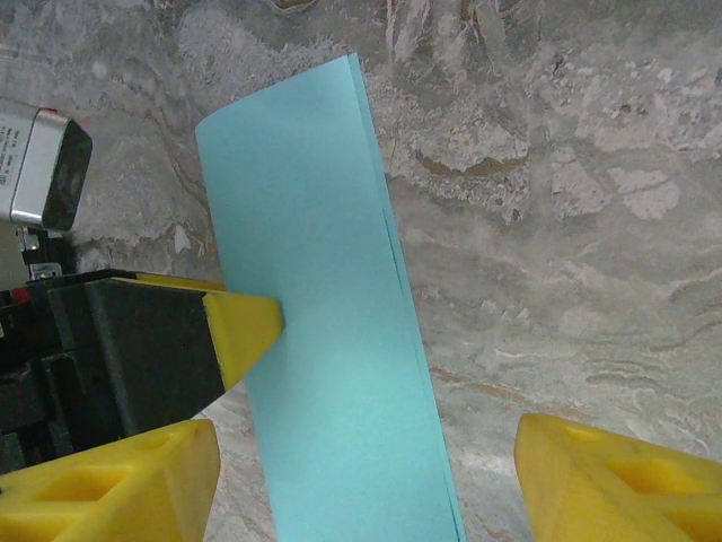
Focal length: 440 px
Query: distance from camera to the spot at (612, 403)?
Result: Maybe 121 mm.
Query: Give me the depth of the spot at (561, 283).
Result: Somewhere near 127 mm.
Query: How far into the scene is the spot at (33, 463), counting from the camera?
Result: 134 mm, roughly.
